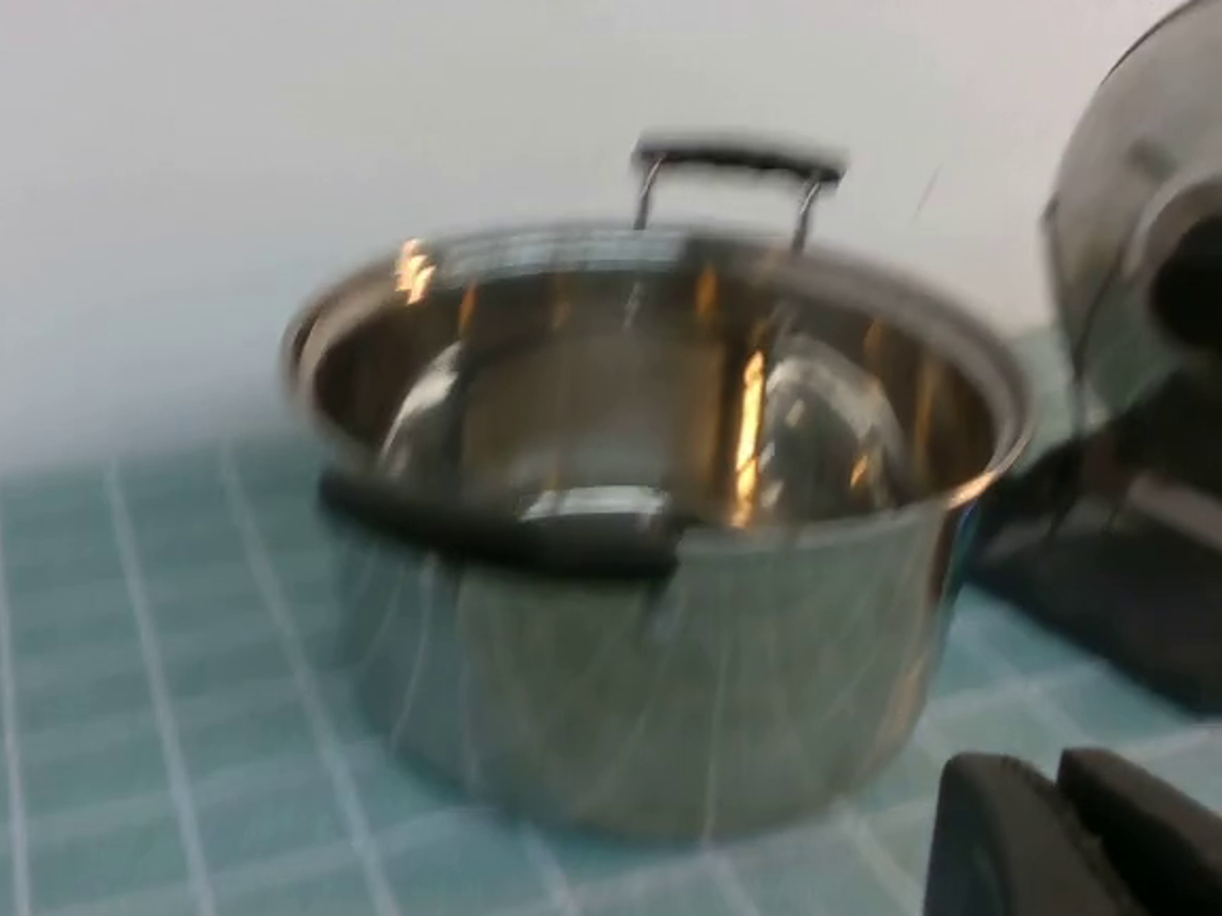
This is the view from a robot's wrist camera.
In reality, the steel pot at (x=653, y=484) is 10 inches wide.
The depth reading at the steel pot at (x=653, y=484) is 22 inches.
